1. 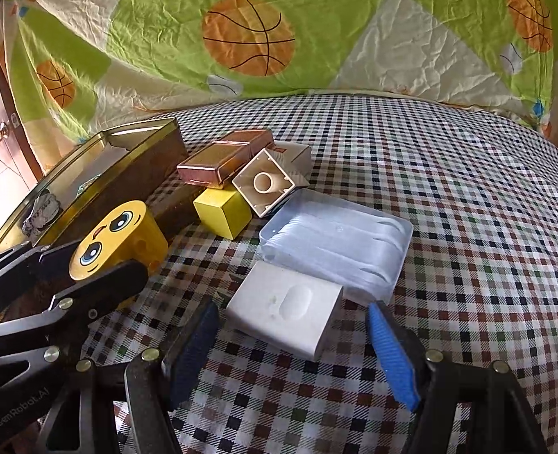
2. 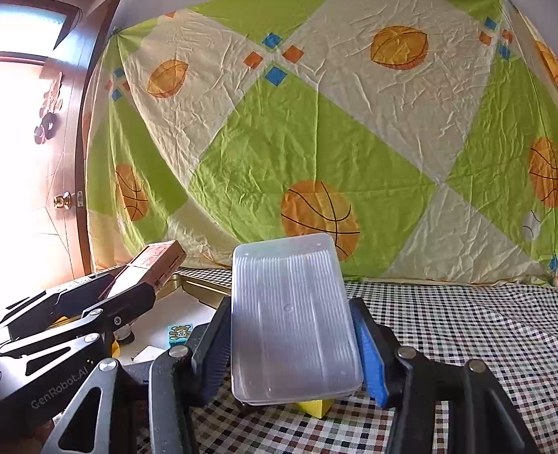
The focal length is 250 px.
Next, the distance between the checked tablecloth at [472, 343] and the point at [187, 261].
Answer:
Around 619 mm.
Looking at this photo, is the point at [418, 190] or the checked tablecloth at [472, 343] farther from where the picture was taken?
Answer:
It's the point at [418, 190].
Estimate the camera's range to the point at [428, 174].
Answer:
402 mm or so.
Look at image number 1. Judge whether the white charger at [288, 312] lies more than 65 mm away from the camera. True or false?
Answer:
True.
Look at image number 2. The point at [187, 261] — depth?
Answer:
607 mm.
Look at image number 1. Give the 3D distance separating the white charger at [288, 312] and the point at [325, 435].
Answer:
Estimated: 60 mm.
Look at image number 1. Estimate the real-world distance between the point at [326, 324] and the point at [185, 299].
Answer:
It comes to 88 mm.
